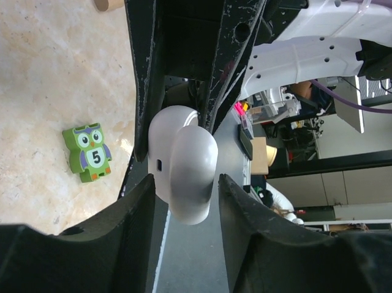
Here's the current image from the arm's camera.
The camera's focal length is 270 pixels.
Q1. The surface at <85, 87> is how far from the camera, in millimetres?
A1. 359 millimetres from the camera.

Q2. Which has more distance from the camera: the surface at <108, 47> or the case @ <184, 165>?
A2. The surface at <108, 47> sits farther back.

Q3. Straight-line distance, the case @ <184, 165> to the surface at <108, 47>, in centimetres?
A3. Approximately 35.8 centimetres.

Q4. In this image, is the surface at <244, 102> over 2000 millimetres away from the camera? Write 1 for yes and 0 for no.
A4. 0

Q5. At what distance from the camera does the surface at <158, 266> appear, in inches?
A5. Maybe 17.0 inches.

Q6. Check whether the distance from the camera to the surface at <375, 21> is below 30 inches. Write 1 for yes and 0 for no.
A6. 1

